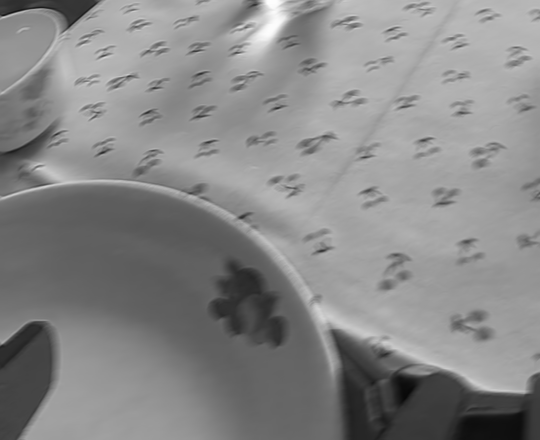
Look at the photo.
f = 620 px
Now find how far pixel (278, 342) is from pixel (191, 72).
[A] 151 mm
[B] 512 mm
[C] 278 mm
C
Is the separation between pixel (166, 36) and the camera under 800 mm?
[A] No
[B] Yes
B
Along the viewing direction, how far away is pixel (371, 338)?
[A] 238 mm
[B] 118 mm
A
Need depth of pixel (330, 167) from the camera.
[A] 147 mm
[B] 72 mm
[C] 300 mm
C
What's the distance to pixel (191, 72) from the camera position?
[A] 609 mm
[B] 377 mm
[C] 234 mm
B
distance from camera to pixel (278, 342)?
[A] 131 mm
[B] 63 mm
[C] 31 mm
A
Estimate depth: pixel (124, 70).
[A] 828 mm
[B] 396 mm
B
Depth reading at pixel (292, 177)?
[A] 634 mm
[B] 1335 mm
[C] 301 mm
C
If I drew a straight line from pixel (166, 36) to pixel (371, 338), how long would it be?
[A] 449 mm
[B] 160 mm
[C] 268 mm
C
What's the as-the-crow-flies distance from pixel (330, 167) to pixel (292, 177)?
19 mm
